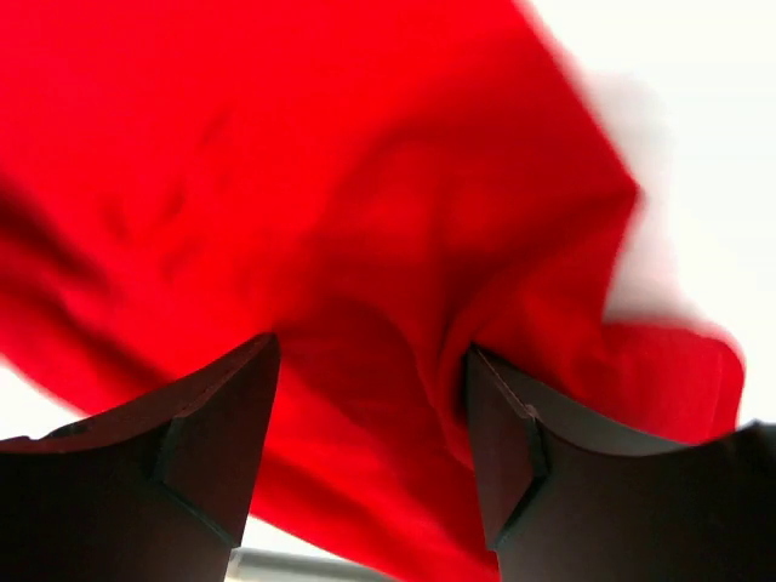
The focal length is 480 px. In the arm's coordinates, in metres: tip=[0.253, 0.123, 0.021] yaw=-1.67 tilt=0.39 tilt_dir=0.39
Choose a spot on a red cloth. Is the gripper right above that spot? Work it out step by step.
Red cloth: pixel (378, 182)
Going straight down, the gripper lands at: (370, 345)
Offset right in the image ~ 0.003 m
Offset up in the image ~ 0.054 m
Image right, in the arm's axes = (cos(yaw), sin(yaw)) = (cos(-1.67), sin(-1.67)) = (-0.099, -0.995)
Image up, in the arm's axes = (-sin(yaw), cos(yaw)) = (0.995, -0.099)
Move = offset right * image right + offset up * image up = 0.003 * (-0.099, -0.995) + 0.054 * (0.995, -0.099) = (0.053, -0.008) m
New position = tip + move = (0.253, 0.123) + (0.053, -0.008) = (0.306, 0.115) m
Length of the move = sqrt(0.053**2 + (-0.008)**2) = 0.054 m
Lined up (within 0.02 m)? 0.054 >= 0.02, so no
